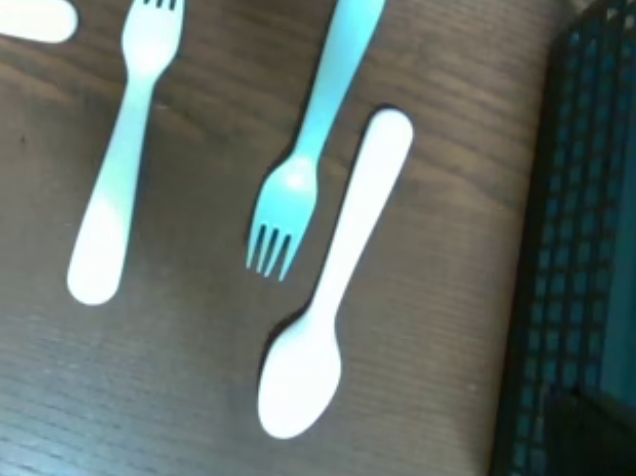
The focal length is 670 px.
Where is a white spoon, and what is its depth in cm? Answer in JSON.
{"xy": [300, 366], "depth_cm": 29.3}
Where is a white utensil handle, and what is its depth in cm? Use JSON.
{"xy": [23, 15], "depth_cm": 30.8}
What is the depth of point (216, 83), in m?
0.318
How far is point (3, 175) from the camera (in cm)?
29.7
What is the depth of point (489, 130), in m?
0.333
